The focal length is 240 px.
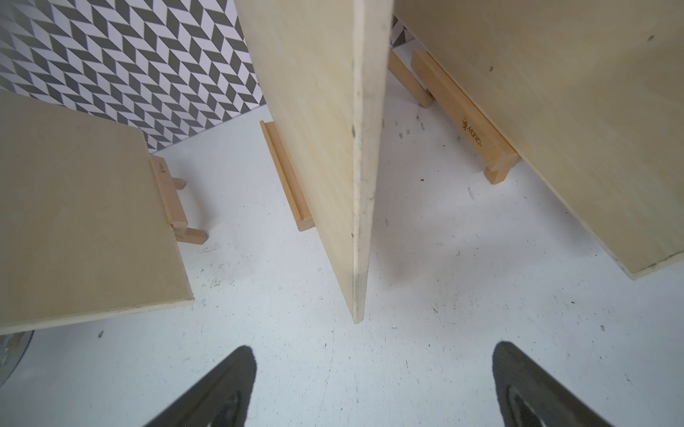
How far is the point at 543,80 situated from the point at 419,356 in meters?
0.23

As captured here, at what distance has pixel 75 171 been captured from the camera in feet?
0.81

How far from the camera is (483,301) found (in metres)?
0.22

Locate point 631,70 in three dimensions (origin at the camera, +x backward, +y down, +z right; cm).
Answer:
(-13.3, -7.8, 15.6)

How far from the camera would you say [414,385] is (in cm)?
20.6

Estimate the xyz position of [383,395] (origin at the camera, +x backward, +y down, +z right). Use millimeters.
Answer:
(-210, 145, 28)

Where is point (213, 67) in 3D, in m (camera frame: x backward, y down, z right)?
(-0.417, -0.247, -0.239)

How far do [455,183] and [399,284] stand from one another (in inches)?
4.94

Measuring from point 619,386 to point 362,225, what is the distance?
0.741 feet

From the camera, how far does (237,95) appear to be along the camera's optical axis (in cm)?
45.8

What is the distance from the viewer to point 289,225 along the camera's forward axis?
1.064 ft

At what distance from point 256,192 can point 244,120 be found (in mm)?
196

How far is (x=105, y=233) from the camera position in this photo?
232 mm

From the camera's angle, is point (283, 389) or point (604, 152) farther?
point (283, 389)

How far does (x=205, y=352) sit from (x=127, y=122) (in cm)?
44.9

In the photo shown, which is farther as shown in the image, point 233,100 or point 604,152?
point 233,100

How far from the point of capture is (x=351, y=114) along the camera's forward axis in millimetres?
64

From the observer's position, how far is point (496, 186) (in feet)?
0.85

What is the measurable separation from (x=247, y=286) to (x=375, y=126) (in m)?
0.29

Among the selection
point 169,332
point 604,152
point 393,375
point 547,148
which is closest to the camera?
point 604,152

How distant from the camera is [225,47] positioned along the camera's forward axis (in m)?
0.40

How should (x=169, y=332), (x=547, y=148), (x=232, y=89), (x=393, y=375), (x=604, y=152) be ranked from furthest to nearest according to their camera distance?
(x=232, y=89), (x=169, y=332), (x=393, y=375), (x=547, y=148), (x=604, y=152)

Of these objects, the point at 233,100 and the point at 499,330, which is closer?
the point at 499,330
